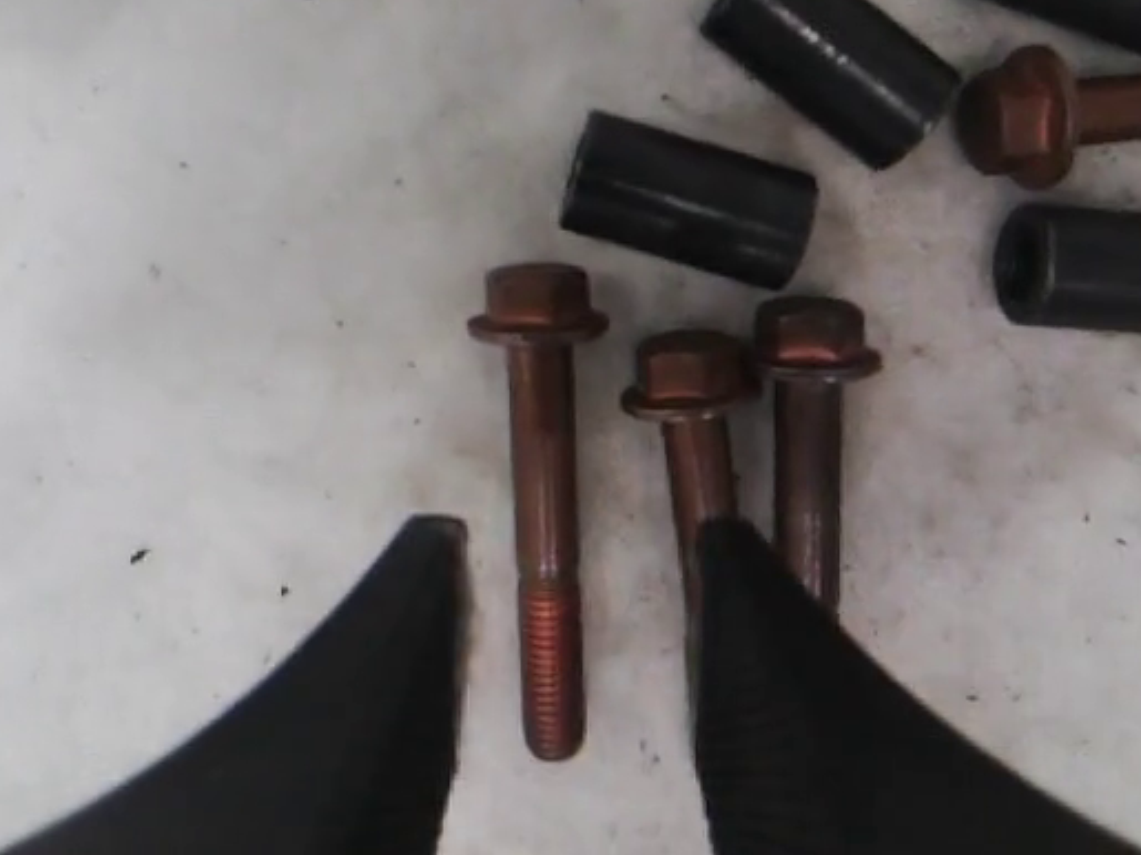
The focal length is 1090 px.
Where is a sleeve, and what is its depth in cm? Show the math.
Pixel: (690, 198)
Endpoints: (570, 166), (810, 238)
Size in the image = sqrt((810 - 570)^2 + (238 - 166)^2) = 251 px
Physical size: about 3.4 cm
Depth = focal length * physical size / size in the image = 1090 * 3.4 / 251 = 14.8 cm
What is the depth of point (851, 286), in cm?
16.7
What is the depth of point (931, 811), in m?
0.065
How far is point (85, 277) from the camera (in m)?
0.163
